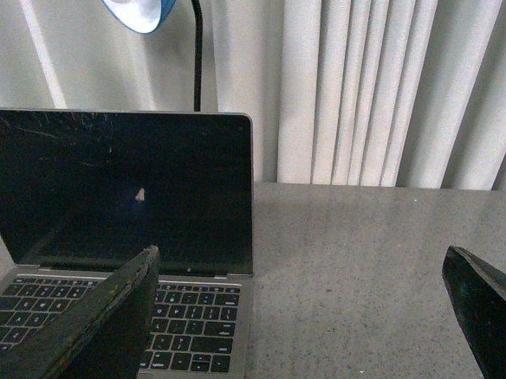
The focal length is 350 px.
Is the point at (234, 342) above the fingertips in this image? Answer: no
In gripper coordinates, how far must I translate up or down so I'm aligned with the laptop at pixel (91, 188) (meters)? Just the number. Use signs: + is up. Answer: -0.123
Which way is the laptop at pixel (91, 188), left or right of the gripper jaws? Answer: left
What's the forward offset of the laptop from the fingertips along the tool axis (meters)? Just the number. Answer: 0.238
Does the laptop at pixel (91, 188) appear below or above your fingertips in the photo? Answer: above
